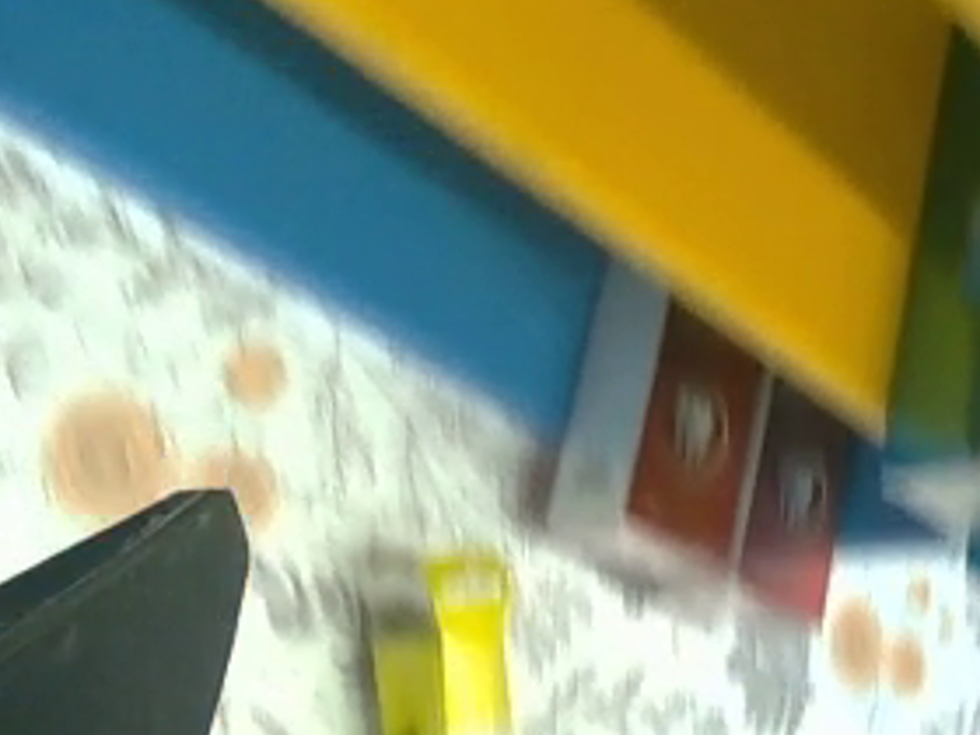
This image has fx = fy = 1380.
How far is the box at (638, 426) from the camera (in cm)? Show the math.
Real span ≈ 7.0 cm
Endpoints: (574, 410), (753, 457)
Apparent span = √((753 - 574)² + (457 - 410)²) = 185 px
Depth = focal length × real span / apparent span = 1380 × 7.0 / 185 = 52.2 cm
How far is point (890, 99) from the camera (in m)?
0.458
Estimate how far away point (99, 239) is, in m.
0.407
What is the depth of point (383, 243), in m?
0.467
